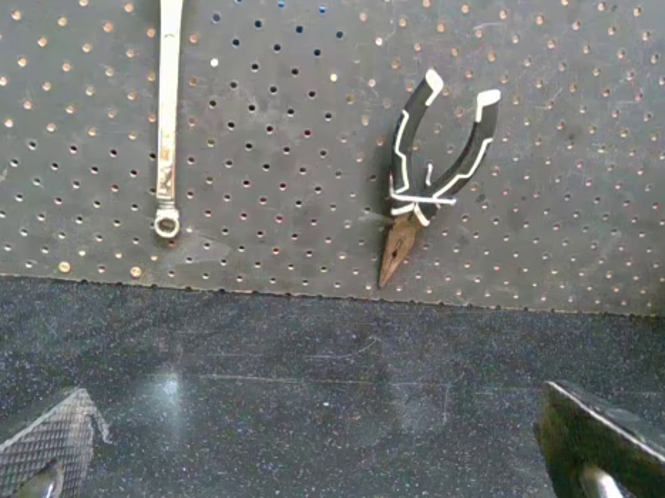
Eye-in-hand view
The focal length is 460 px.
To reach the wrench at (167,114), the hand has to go left.
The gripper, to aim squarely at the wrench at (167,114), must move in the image up.
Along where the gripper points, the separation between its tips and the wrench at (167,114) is 228 mm.
